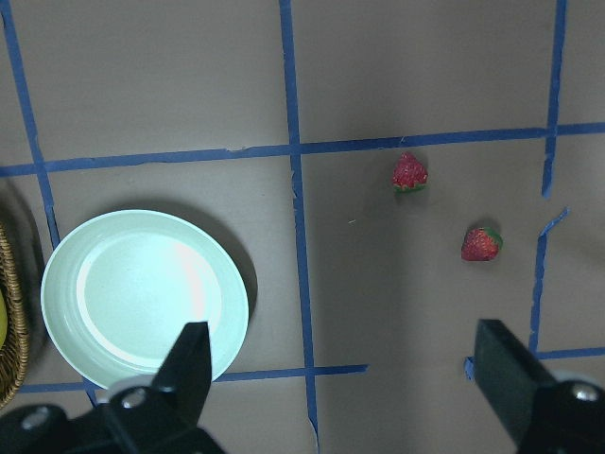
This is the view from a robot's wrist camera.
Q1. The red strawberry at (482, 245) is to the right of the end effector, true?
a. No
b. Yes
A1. b

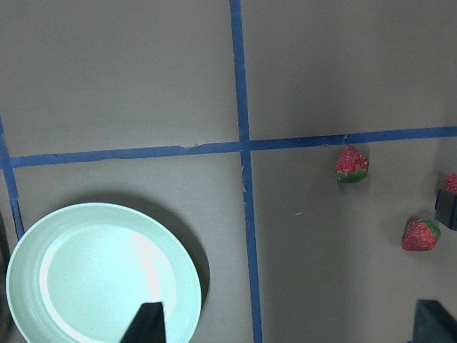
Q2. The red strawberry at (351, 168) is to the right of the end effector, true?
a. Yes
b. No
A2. a

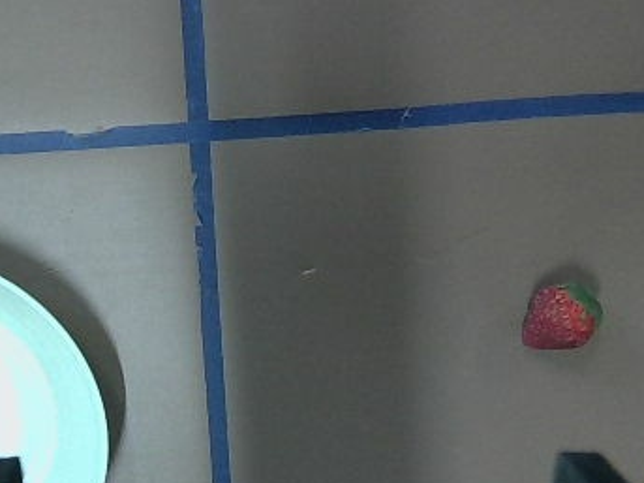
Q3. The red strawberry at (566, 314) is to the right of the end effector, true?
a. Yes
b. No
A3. a

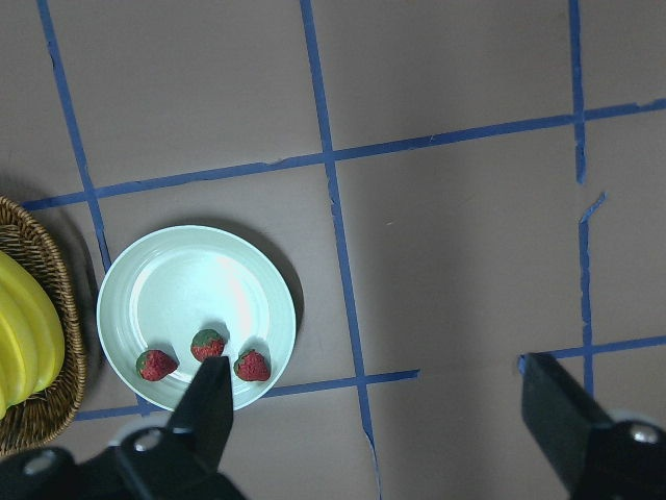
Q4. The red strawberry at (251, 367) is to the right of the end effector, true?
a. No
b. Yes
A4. a

